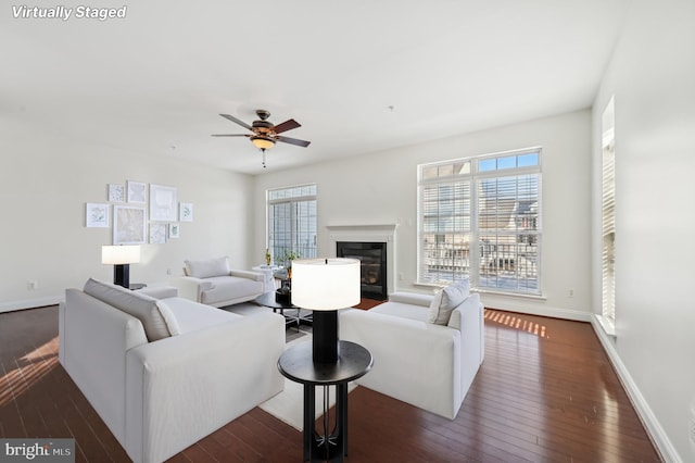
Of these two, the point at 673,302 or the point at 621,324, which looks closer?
the point at 673,302

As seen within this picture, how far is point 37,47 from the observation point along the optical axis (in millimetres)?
2516

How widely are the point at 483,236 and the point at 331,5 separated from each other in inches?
155

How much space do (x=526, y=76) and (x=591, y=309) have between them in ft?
10.2

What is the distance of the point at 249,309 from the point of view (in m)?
4.59

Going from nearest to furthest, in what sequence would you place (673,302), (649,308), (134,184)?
(673,302), (649,308), (134,184)

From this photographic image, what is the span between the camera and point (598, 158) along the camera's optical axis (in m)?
3.45

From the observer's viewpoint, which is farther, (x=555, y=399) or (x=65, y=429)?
(x=555, y=399)

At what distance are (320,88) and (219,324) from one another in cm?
264

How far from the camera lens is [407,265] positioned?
5.47 metres

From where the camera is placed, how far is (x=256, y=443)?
171 centimetres

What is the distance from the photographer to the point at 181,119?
409 centimetres

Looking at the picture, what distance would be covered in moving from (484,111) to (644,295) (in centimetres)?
283

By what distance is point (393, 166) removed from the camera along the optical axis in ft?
18.5

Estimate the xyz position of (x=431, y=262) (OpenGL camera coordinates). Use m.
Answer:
(1.53, -0.56, -5.30)

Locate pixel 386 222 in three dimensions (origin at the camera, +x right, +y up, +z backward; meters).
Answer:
(0.76, 0.18, -5.75)

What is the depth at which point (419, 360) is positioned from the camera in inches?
79.2

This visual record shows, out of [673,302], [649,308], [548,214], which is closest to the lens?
[673,302]

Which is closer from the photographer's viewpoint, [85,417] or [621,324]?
[85,417]

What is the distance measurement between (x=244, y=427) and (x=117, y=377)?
2.64ft

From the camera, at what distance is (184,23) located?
2242mm

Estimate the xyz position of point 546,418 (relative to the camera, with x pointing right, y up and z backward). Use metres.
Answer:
(1.34, -1.26, -1.95)

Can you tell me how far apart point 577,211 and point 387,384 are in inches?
144
